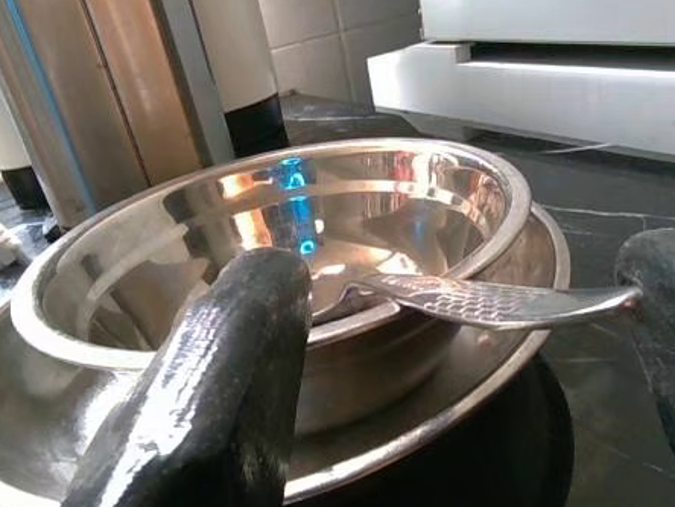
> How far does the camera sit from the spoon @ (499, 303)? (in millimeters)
102
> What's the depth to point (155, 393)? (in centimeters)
6.2
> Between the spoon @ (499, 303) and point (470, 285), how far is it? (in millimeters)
11
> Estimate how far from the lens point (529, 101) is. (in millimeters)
407
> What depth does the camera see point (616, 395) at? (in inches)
7.0
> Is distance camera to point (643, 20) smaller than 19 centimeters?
No.
